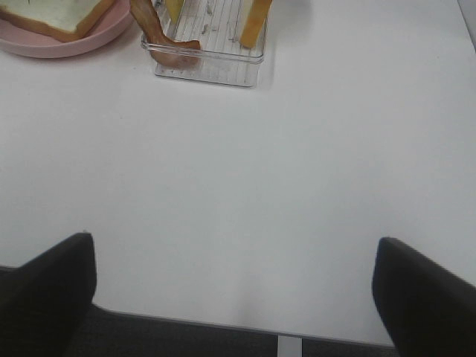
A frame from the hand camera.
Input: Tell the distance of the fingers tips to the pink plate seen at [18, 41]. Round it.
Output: 44 cm
